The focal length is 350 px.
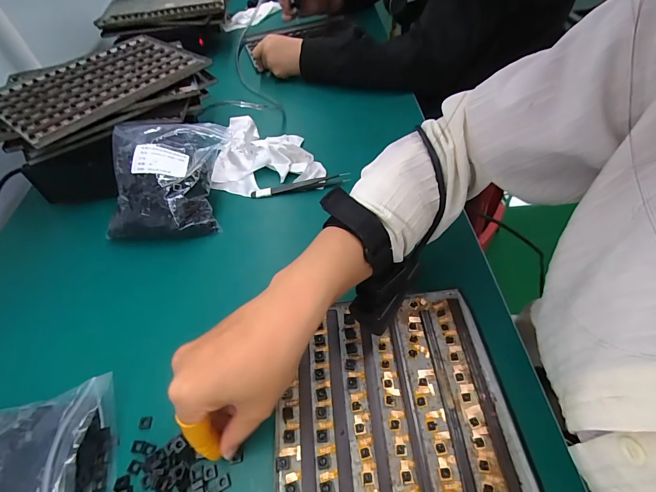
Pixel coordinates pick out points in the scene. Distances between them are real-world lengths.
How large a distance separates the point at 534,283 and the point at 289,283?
50.5 cm

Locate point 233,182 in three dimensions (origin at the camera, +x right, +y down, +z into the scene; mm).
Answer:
(-128, -86, 470)

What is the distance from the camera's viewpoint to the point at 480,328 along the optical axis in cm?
31.5

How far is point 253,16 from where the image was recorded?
0.855 metres

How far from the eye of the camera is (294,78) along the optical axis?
24.76 inches

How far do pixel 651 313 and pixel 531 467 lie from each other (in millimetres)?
149

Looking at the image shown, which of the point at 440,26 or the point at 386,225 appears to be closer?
the point at 386,225

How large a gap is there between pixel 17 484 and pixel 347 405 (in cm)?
25.3

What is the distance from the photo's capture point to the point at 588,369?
7.52 inches

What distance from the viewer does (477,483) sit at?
0.793 ft

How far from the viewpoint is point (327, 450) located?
0.262 meters

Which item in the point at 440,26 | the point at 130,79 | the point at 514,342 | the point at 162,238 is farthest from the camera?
the point at 440,26

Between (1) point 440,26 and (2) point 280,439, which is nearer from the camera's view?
(2) point 280,439

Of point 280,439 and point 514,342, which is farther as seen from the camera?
point 514,342

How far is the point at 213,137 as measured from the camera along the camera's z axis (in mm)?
455

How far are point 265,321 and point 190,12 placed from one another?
74.4 cm

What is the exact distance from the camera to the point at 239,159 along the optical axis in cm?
48.8

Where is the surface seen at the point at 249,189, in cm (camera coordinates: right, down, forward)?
(-10.3, -7.4, 45.3)

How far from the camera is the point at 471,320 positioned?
0.317m

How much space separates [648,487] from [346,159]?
68.2 centimetres

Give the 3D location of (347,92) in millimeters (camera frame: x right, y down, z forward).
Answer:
(34, -270, 606)

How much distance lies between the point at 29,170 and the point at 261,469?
452 mm

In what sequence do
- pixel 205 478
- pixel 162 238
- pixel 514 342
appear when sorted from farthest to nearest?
pixel 162 238
pixel 514 342
pixel 205 478
